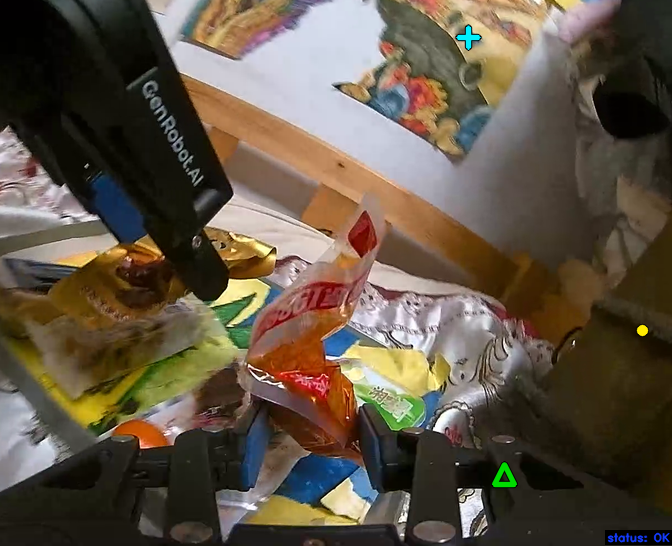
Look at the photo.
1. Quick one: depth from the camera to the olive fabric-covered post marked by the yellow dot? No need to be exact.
212 mm
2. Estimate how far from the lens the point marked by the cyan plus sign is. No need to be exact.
581 mm
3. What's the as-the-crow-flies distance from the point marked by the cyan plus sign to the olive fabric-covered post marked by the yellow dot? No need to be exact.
563 mm
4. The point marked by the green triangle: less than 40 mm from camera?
No
